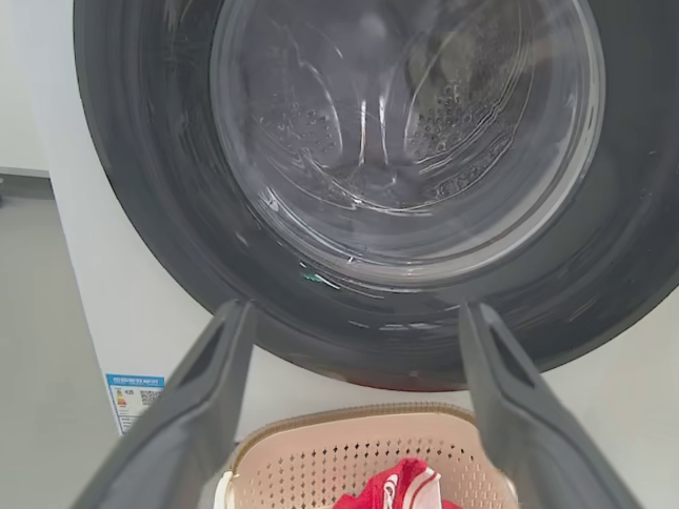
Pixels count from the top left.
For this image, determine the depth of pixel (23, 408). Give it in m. ~0.693 metres
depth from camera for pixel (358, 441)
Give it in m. ~0.556 metres
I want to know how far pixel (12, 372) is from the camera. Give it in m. ~0.741 metres
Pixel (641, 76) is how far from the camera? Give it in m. ~0.323 metres
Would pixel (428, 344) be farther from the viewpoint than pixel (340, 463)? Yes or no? no
